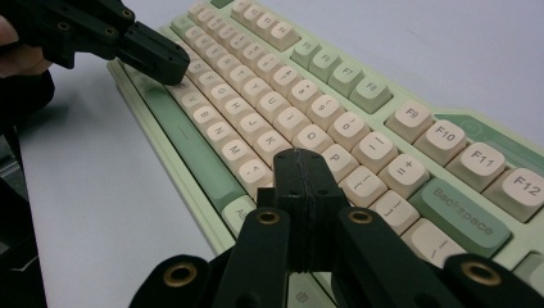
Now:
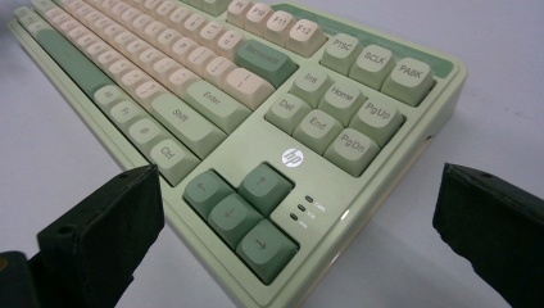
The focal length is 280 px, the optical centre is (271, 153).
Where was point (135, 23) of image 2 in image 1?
[263, 103]
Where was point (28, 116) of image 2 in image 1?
[129, 189]
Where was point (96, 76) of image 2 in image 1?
[224, 179]
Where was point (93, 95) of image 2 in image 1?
[221, 209]
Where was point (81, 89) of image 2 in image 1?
[201, 186]
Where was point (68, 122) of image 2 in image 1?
[175, 210]
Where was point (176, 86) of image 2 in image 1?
hidden
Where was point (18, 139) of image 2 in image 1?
[120, 221]
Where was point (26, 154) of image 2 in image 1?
[129, 247]
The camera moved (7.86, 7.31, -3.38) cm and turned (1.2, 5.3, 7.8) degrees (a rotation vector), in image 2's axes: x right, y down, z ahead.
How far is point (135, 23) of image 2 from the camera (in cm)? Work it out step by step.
In image 1: (263, 103)
Lens distortion: small
Corrected for the turn = (263, 103) rotated by (-1.2, -5.3, -7.8) degrees = (231, 112)
Disparity in x = 231 − 135 = 96 px
Pixels from centre = 231 − 271 = -40 px
Depth = (focal length × move right − pixels from centre × move ahead) / disparity = (280 × 7.86 − (-40) × (-3.38)) / 96 = (2200.8 − 135.2) / 96 = 2065.6 / 96 = 21.5 cm
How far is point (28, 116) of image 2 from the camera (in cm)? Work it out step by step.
In image 1: (129, 189)
Lens distortion: small
Corrected for the turn = (129, 189) rotated by (-1.2, -5.3, -7.8) degrees = (101, 219)
Disparity in y = 219 − 116 = 103 px
Pixels from centre = 219 − 153 = 66 px
Depth = (focal length × move down − pixels from centre × move ahead) / disparity = (280 × 7.31 − 66 × (-3.38)) / 103 = (2046.8 − (-223.08)) / 103 = 2269.88 / 103 = 22.0 cm
